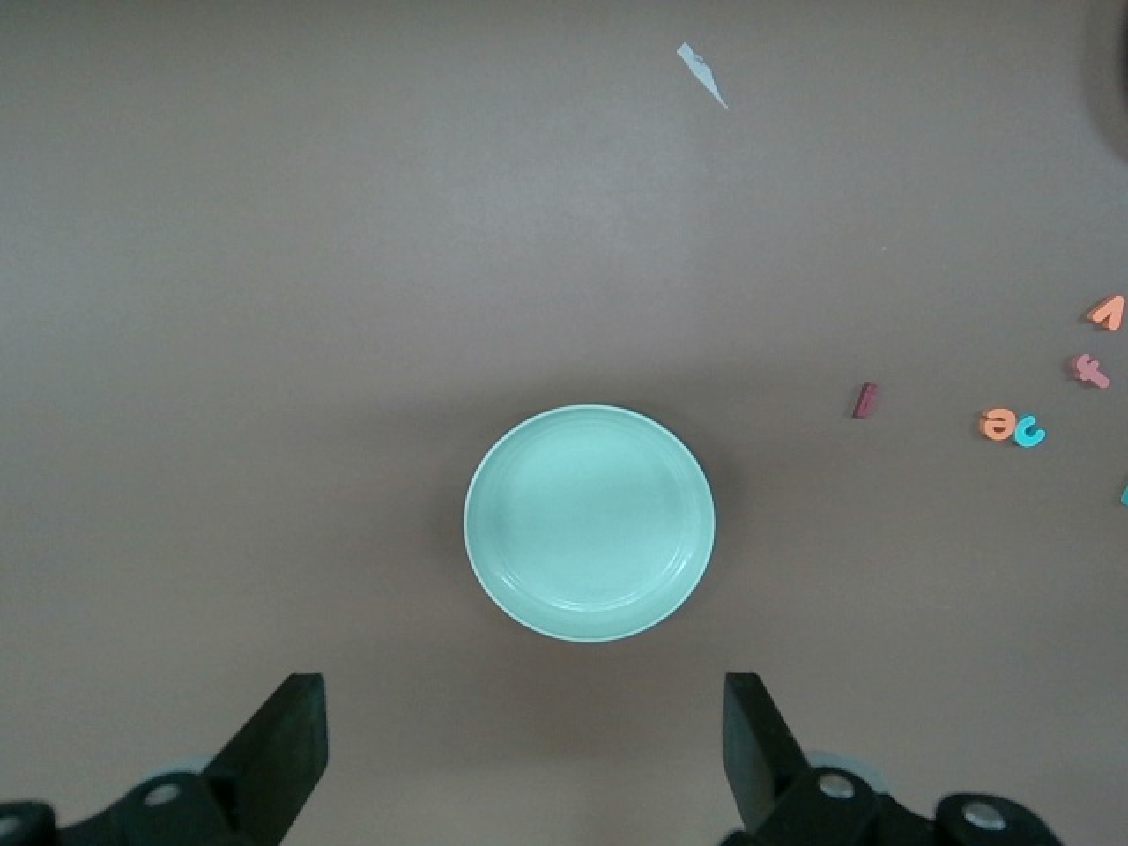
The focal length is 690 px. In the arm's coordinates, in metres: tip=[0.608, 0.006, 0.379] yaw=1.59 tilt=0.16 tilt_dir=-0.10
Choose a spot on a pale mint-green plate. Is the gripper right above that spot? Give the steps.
Pale mint-green plate: pixel (589, 520)
Where the gripper would land: (565, 390)
Gap right in the image ≈ 0.018 m
Gap up in the image ≈ -0.106 m
Image right, in the arm's axes = (cos(yaw), sin(yaw)) = (cos(1.59), sin(1.59)) = (-0.019, 1.000)
Image up, in the arm's axes = (-sin(yaw), cos(yaw)) = (-1.000, -0.019)
Move = gap right × image right + gap up × image up = 0.018 × (-0.019, 1.000) + (-0.106) × (-1.000, -0.019) = (0.106, 0.020) m
New position = tip + move = (0.608, 0.006) + (0.106, 0.020) = (0.714, 0.026) m
Distance to move = √(0.106² + 0.020²) = 0.108 m
Lined up (within 0.02 m)? 0.108 ≥ 0.02, so no
